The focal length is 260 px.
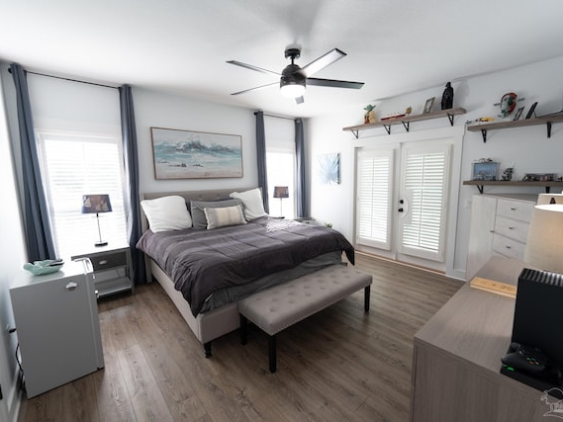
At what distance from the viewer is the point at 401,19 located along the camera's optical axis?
198 cm

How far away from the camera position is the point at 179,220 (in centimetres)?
348

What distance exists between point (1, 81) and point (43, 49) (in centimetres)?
72

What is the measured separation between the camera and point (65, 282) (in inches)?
72.3

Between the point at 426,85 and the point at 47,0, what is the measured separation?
395 centimetres

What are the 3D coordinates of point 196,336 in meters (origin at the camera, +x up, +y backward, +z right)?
(-1.11, -2.27, -0.75)

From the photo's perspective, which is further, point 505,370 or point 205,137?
point 205,137

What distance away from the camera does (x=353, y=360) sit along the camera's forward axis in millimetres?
2098

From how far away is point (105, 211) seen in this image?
3.02 meters

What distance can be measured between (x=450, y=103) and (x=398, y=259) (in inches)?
94.6

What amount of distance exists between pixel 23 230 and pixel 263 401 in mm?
3062

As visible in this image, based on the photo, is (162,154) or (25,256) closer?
(25,256)

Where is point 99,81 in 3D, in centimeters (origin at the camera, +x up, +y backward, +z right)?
(160, -317, -225)

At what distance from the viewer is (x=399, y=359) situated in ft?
6.89

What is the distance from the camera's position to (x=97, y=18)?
6.29 feet

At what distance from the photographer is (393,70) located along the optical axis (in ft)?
9.79

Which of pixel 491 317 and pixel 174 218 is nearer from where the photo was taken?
pixel 491 317

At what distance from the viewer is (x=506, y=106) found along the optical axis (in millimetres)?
2948

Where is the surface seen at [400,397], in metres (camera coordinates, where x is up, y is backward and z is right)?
(-1.26, -1.75, 0.80)

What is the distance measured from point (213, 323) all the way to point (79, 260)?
4.24ft

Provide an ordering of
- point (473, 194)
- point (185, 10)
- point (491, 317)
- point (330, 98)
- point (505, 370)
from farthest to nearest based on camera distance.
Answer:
point (330, 98) → point (473, 194) → point (185, 10) → point (491, 317) → point (505, 370)

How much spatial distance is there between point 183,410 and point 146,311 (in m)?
1.47

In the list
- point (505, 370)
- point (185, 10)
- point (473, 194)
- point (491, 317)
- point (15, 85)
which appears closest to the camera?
point (505, 370)
